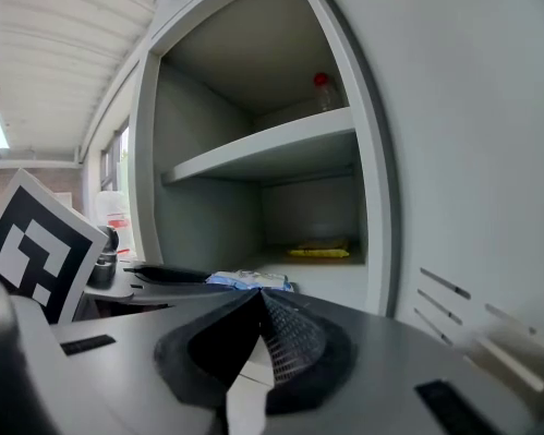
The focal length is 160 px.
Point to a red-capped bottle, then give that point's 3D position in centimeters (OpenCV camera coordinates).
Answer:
(321,89), at (12.0, -29.9, 31.9)

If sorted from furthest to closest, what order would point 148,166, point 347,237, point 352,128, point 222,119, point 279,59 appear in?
1. point 347,237
2. point 222,119
3. point 279,59
4. point 148,166
5. point 352,128

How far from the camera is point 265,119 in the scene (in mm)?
482

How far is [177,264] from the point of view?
9.65 inches

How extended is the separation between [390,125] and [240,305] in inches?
4.71

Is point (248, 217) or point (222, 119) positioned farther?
point (248, 217)

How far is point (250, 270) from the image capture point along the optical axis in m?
0.342

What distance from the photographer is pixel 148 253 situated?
18.2cm

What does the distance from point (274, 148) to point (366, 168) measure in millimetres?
100

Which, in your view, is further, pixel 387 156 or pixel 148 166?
pixel 148 166

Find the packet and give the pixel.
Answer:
(248, 278)

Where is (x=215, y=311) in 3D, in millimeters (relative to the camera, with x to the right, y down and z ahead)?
(-26, 44, 70)

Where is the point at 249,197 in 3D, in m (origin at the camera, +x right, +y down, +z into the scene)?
(-0.066, -0.057, 0.469)

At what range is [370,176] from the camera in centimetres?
7.2

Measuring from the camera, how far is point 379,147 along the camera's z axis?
0.066m

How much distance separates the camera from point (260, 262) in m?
0.394

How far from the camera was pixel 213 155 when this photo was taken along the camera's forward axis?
180 mm

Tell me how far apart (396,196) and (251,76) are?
0.391 m

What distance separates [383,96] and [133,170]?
0.259 metres
